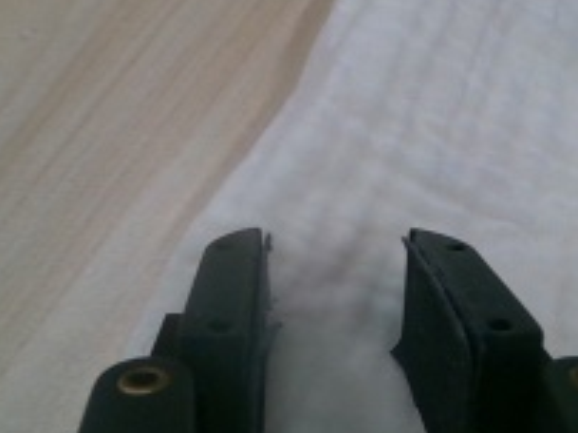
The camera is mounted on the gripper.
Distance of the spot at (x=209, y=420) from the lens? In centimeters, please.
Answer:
I'd say 7.1 cm.
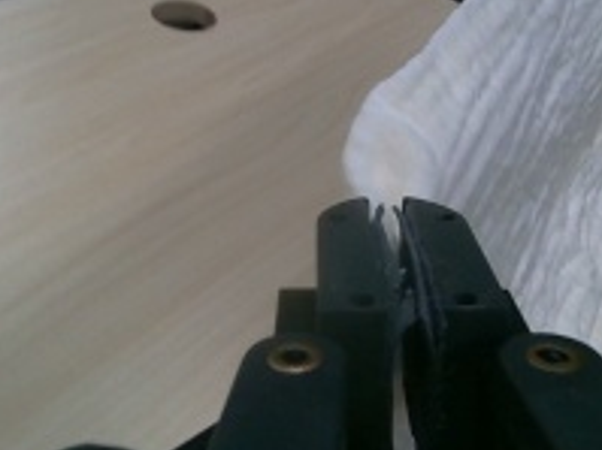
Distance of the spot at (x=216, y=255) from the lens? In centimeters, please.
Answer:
I'd say 33.1 cm.
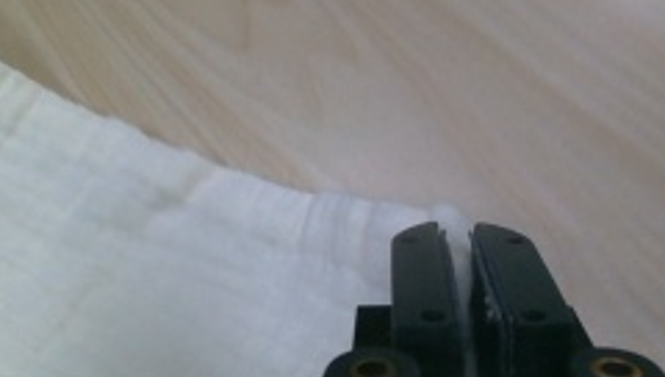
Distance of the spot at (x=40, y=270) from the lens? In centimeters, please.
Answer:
I'd say 16.3 cm.
